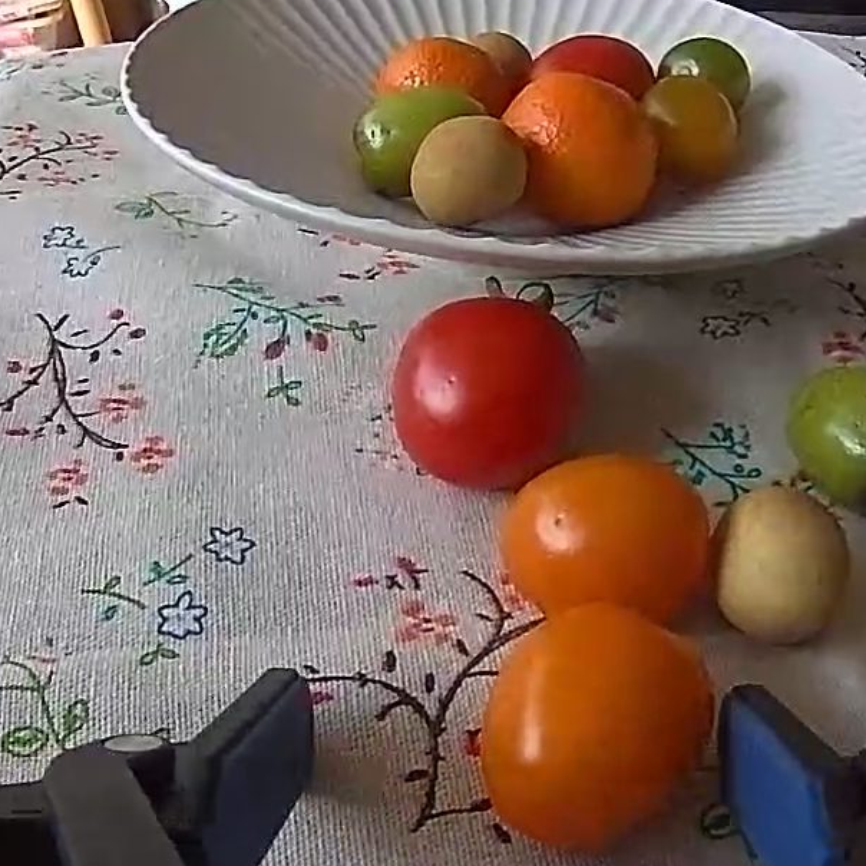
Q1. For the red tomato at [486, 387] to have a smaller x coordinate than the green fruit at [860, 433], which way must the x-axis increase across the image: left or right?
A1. Right.

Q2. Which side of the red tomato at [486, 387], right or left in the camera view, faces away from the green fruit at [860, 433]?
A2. Left.

